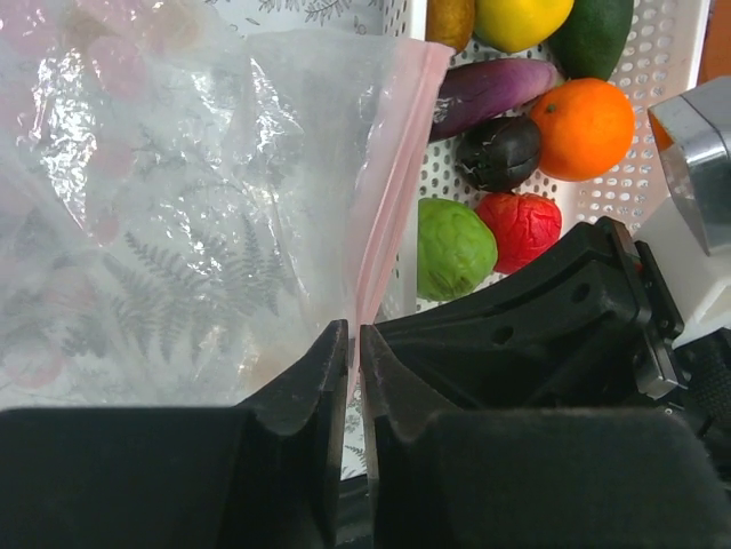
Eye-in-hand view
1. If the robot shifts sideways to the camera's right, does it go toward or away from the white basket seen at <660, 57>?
Toward
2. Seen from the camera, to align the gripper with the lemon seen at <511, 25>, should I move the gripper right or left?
Right
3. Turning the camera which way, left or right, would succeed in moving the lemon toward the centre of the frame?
Right
